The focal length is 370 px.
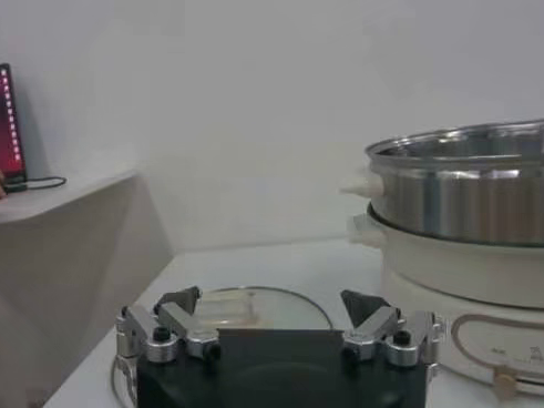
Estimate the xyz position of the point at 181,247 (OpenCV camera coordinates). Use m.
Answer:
(-0.215, 0.103, 0.853)

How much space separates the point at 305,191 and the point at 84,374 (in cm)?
51.3

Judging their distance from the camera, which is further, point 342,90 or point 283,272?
point 342,90

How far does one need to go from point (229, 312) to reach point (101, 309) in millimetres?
529

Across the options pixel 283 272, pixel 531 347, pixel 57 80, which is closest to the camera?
pixel 531 347

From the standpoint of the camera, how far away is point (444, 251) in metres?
0.338

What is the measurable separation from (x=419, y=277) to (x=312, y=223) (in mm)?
424

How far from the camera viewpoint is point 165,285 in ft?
2.225

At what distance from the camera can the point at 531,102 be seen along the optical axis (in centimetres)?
67.6

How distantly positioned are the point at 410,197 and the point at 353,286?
0.260 m

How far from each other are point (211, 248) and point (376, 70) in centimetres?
51.4

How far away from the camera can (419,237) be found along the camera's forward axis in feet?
1.151

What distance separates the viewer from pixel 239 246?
82.9 centimetres

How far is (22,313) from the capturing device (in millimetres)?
941

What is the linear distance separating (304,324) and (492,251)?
27.2 cm

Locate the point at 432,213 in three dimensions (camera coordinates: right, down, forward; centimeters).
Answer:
(14.7, 0.9, 33.8)

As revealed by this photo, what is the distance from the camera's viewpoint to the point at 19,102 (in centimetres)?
83.0

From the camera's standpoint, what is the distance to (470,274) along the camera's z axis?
33.0 centimetres

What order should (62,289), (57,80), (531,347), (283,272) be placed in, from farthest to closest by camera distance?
(62,289) > (57,80) > (283,272) > (531,347)

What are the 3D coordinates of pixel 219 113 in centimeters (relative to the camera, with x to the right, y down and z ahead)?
(-11.1, -19.0, 76.8)

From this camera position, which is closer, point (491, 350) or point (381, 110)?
point (491, 350)

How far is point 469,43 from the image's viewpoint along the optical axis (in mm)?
666

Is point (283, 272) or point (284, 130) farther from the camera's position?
point (284, 130)
